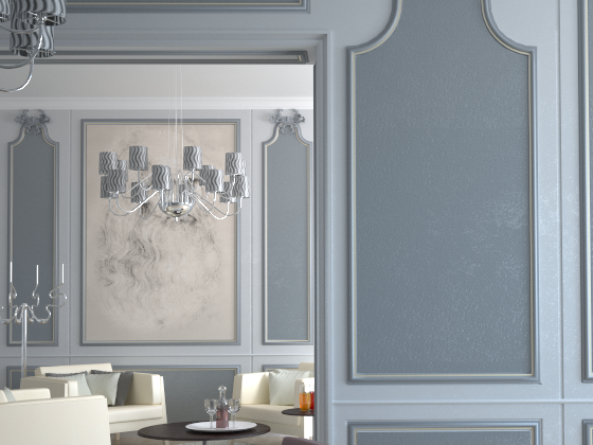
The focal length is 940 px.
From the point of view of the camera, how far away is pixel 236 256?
768cm

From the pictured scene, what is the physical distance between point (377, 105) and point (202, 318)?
13.1 ft

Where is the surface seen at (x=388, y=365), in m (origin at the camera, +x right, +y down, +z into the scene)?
(0.39, 0.60, 3.95)

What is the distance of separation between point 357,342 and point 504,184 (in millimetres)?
924

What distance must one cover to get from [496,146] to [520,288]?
618 mm

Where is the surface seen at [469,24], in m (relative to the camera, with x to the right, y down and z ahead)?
(0.75, -0.85, 4.05)

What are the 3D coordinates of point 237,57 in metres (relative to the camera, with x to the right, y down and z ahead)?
(-0.26, -0.74, 4.30)

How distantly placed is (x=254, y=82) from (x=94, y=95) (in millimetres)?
1410

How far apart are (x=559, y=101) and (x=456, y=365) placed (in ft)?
3.99

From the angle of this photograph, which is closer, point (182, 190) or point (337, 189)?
point (337, 189)

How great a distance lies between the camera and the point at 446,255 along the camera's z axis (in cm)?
397

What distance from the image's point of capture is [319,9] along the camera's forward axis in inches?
161

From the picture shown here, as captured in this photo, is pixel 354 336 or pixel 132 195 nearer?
pixel 354 336

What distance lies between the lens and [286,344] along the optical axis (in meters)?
7.60

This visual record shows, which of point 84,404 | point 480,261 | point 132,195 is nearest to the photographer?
point 480,261

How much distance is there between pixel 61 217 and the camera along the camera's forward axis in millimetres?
7813

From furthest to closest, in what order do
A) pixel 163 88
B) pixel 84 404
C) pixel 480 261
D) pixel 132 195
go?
pixel 163 88, pixel 132 195, pixel 84 404, pixel 480 261

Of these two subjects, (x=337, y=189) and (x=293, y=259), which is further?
(x=293, y=259)

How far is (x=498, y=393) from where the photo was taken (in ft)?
12.8

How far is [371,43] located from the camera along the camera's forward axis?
405 centimetres

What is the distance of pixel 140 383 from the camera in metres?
7.09

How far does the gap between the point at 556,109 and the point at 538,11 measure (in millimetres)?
433

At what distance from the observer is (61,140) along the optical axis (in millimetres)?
7865
